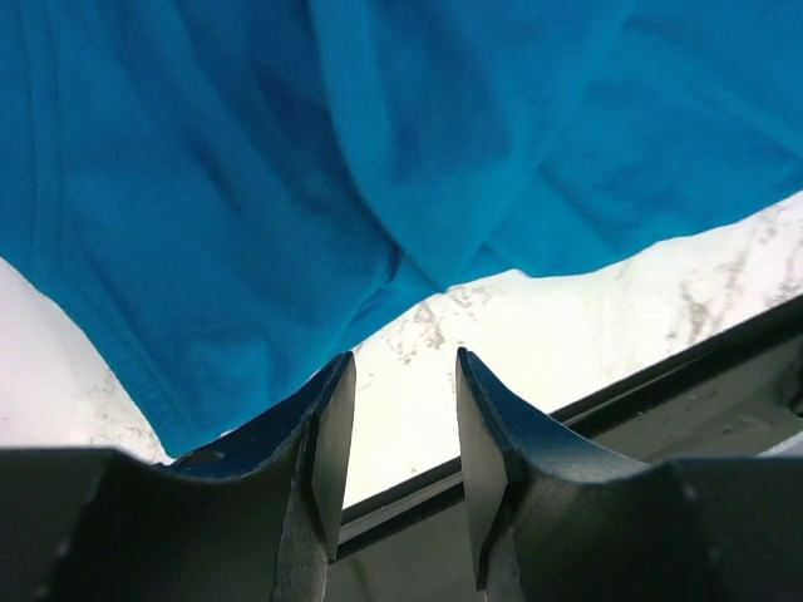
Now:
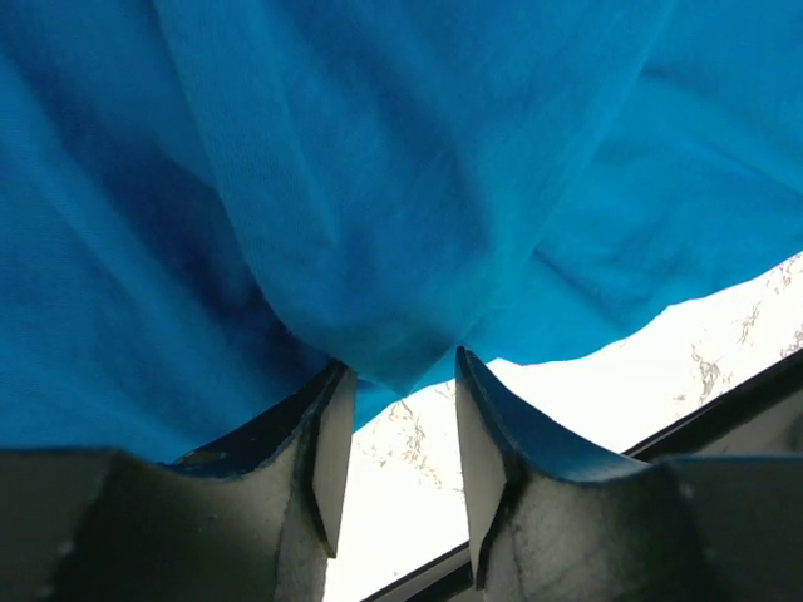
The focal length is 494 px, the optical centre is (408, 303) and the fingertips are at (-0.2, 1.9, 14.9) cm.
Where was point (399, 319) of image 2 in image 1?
[436, 202]
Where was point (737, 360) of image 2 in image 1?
[725, 305]
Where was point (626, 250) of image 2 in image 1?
[619, 181]
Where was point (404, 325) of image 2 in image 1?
[439, 209]
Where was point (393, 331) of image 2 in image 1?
[432, 212]
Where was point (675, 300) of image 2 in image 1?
[664, 235]
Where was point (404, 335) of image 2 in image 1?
[440, 219]
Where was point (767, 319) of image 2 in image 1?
[753, 268]
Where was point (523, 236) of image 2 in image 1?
[529, 147]
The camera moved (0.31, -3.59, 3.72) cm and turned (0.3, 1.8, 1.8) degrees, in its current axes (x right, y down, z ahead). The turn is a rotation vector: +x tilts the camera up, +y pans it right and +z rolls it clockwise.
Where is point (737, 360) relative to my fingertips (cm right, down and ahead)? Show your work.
In image 1: (725, 305)
Lens distortion: small
With the camera's turn undone = (725, 305) rotated by (-0.3, -1.8, -1.8) degrees = (703, 298)
Shift in y = 298 - 360 = -62 px
Pixels from centre = 298 - 303 = -5 px
Depth = (focal length * move down - pixels from centre * move ahead) / shift = (494 * (-3.59) - (-5) * 3.72) / (-62) = (-1773.46 - (-18.6)) / (-62) = -1754.86 / (-62) = 28.3 cm
Right of the camera ≈ 19.1 cm
Down from the camera ≈ 3.3 cm
From the fingertips = (right, down, depth) - fingertips = (19.1, 3.3, 28.3) - (-0.2, 1.9, 14.9) = (19.3, 1.4, 13.4) cm
Between the fingers? no
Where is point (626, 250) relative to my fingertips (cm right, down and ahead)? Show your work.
In image 1: (619, 181)
Lens distortion: small
With the camera's turn undone = (619, 181) rotated by (-0.3, -1.8, -1.8) degrees = (597, 179)
Shift in y = 179 - 250 = -71 px
Pixels from centre = 179 - 303 = -124 px
Depth = (focal length * move down - pixels from centre * move ahead) / shift = (494 * (-3.59) - (-124) * 3.72) / (-71) = (-1773.46 - (-461.28)) / (-71) = -1312.18 / (-71) = 18.5 cm
Right of the camera = (x - centre x) * depth / focal length = (626 - 408) * 18.5 / 494 = 8.2 cm
Down from the camera = (y - centre y) * depth / focal length = (250 - 303) * 18.5 / 494 = -2.0 cm
From the fingertips = (right, down, depth) - fingertips = (8.2, -2.0, 18.5) - (-0.2, 1.9, 14.9) = (8.4, -3.9, 3.6) cm
Between the fingers? no
